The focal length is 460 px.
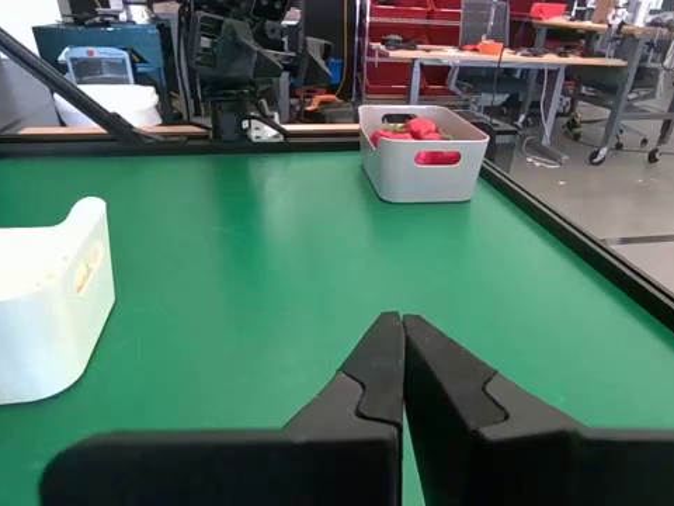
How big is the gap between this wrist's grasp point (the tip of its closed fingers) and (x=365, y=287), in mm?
295

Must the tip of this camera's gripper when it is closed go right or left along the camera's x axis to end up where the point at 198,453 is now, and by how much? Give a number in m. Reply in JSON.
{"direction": "left", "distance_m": 0.027}

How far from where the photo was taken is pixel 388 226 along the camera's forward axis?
0.511m

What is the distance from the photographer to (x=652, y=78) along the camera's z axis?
348.9cm

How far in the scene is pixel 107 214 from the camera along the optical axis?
1.714 feet

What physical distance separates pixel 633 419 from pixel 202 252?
1.238 ft

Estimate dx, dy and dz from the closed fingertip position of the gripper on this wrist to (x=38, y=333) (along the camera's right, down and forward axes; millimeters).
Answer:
(-188, 28, 161)

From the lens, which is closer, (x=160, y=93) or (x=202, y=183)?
(x=202, y=183)

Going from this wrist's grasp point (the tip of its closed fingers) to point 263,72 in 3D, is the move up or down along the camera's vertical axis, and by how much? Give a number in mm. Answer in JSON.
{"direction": "up", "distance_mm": 218}

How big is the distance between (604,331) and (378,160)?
312 mm

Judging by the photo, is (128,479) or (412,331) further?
(412,331)

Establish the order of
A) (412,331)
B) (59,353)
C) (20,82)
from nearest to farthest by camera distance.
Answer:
(412,331) → (59,353) → (20,82)

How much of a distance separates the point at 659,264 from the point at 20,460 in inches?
99.79

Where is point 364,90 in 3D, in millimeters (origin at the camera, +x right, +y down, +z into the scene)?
(226, -1314, 3691)

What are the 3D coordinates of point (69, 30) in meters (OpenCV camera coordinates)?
(-1.370, -1.143, 2.398)

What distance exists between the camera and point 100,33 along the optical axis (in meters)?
2.422

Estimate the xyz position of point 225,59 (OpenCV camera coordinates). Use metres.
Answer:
(-0.121, -0.211, 0.505)

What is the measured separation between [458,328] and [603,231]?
2.455 meters

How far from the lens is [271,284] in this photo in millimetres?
403

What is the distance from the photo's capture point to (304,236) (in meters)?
0.485

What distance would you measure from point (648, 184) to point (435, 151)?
3.274 m

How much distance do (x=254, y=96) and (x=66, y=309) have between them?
497 millimetres

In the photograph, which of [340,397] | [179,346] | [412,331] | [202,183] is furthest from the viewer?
[202,183]

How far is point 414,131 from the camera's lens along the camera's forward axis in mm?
633

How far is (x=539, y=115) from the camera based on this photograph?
12.275 ft

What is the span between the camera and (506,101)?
3653 millimetres
